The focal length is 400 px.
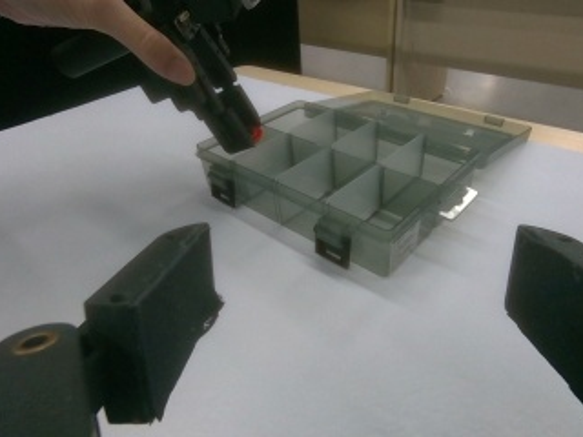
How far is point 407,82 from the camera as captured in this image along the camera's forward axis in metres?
1.85

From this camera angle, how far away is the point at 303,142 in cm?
33.5

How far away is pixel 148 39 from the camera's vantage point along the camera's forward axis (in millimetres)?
245

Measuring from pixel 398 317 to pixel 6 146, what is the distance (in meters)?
0.47

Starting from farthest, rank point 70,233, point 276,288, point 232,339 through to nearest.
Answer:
point 70,233, point 276,288, point 232,339

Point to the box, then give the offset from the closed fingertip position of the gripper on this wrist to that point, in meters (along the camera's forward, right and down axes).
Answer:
(348, 188), offset (0.159, 0.022, -0.027)

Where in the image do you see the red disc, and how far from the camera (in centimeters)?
(257,133), 34.1 centimeters

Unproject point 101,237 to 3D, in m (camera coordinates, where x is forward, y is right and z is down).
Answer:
(0.319, -0.146, 0.015)

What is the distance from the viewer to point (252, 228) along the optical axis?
0.31 meters

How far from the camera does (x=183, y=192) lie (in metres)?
0.36

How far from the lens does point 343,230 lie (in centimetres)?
24.4

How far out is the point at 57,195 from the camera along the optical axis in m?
0.37

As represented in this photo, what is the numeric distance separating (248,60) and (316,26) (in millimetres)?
587

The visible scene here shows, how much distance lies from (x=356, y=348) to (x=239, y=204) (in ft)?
0.54

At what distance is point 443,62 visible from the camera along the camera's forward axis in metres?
1.62

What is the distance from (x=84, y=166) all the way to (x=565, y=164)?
46.4 centimetres

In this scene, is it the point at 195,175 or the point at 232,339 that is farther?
the point at 195,175

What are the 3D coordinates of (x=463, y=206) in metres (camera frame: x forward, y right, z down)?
(0.247, 0.111, -0.008)

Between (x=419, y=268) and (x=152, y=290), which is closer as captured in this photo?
(x=152, y=290)
